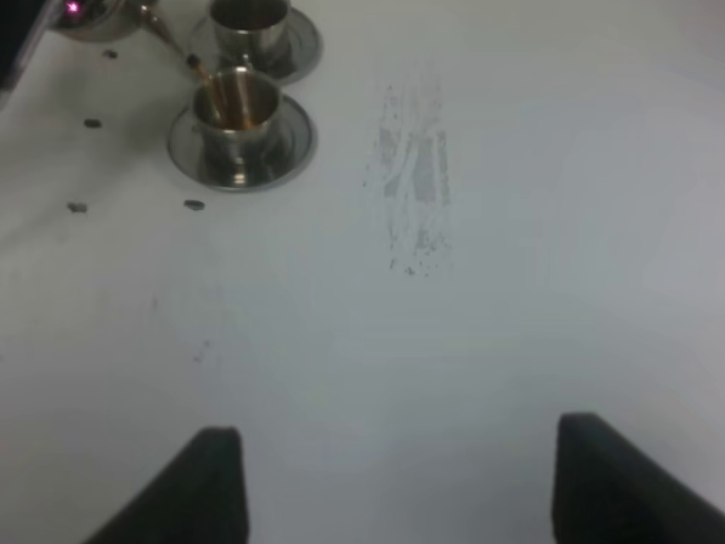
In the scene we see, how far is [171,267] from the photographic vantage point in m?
0.44

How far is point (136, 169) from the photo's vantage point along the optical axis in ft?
1.58

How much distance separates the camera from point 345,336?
1.348ft

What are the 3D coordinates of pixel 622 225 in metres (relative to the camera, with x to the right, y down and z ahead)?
(0.162, -0.029, 0.462)

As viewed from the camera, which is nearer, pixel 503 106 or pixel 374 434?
pixel 374 434

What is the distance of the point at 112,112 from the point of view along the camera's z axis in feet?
1.68

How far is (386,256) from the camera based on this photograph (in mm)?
444

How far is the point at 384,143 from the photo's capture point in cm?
50.0

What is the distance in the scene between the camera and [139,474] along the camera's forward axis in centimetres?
10.7

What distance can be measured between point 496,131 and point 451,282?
0.436 feet

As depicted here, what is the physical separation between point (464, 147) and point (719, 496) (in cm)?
42.3

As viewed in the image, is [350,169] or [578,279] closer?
[578,279]

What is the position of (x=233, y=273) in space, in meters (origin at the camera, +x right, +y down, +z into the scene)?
(-0.076, 0.001, 0.435)

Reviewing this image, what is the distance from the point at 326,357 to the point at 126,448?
29.6 cm

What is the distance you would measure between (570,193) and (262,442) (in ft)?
0.82

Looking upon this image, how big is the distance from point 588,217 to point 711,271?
77mm

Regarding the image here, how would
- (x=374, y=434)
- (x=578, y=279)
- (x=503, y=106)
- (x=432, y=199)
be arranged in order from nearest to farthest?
(x=374, y=434), (x=578, y=279), (x=432, y=199), (x=503, y=106)

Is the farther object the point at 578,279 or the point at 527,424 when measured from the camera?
the point at 578,279

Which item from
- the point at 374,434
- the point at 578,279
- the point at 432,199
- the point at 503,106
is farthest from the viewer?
the point at 503,106

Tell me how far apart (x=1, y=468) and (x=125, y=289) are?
112mm

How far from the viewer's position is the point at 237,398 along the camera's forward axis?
1.273ft

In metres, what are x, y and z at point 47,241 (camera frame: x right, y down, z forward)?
(-0.187, -0.018, 0.446)

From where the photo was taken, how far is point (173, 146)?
48.3cm
